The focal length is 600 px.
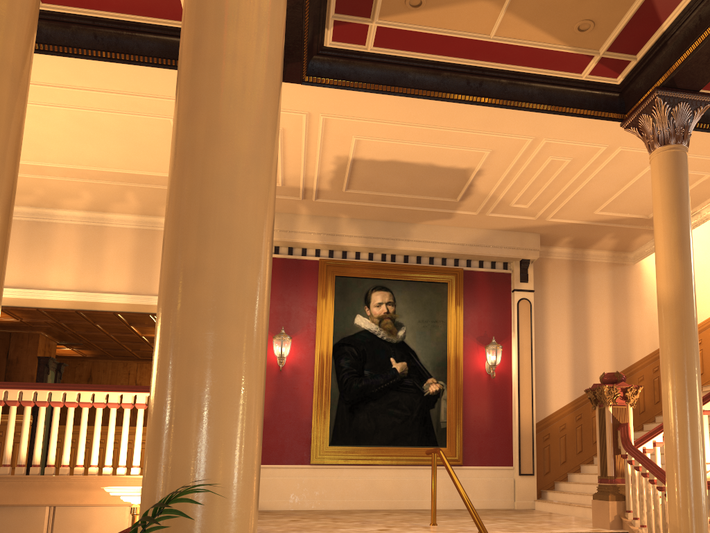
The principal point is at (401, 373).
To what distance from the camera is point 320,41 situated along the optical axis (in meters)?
5.70

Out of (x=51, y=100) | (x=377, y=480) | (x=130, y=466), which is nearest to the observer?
(x=51, y=100)

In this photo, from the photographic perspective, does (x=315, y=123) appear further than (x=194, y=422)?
Yes

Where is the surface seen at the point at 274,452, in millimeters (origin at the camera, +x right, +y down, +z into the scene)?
(-2039, 1263, 9668)

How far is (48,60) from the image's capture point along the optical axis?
6227 millimetres

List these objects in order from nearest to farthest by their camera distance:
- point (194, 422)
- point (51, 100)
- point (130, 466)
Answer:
point (194, 422) → point (51, 100) → point (130, 466)

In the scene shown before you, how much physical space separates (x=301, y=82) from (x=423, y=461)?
614cm

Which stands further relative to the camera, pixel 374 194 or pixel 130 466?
pixel 130 466

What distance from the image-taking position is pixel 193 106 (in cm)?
192

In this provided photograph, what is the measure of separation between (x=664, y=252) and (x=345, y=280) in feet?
18.5

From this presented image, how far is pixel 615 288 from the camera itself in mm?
11500

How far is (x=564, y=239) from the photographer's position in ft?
35.8

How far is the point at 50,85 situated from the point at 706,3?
6.62m

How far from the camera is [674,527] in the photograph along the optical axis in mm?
5551

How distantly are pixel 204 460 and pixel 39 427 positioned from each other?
16.6 feet

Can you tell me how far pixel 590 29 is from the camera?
557 centimetres

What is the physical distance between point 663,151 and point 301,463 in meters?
6.67

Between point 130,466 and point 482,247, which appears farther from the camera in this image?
point 130,466

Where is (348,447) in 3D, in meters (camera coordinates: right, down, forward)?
(-0.87, 1.20, 9.87)

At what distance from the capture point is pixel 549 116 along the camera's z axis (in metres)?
7.15

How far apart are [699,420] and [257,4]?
516 cm

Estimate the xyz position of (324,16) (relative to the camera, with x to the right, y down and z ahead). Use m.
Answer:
(-0.75, -3.21, 5.41)

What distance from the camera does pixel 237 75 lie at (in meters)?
1.95
